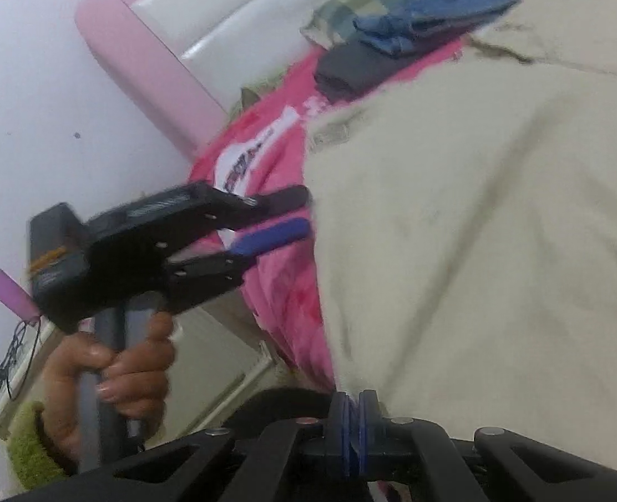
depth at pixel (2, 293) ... 0.82 metres.
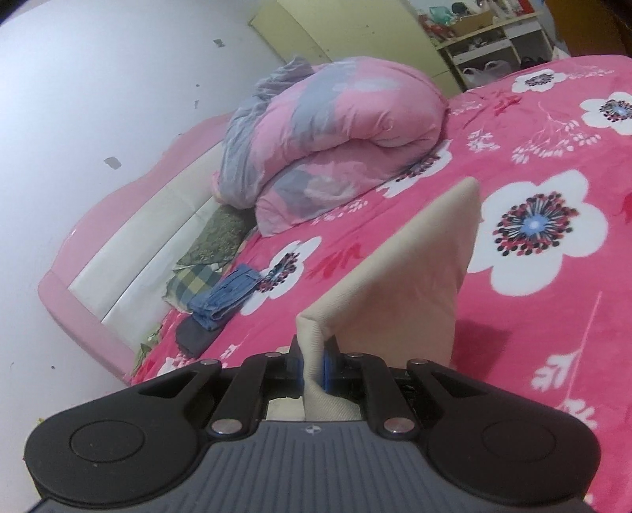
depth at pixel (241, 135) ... 0.90 metres.
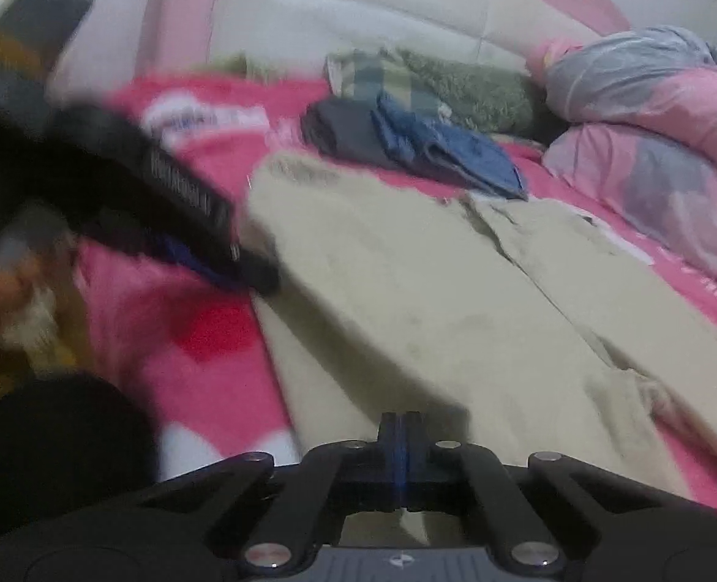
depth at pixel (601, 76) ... 0.71 metres.
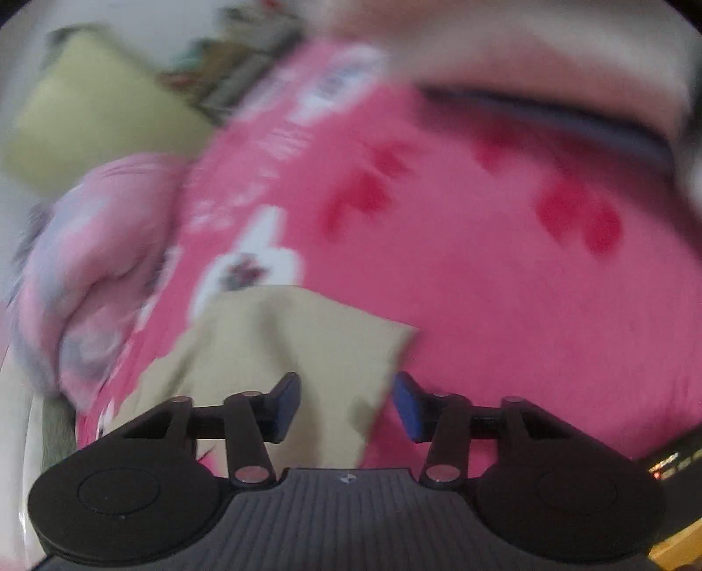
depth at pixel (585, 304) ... 0.14 metres.
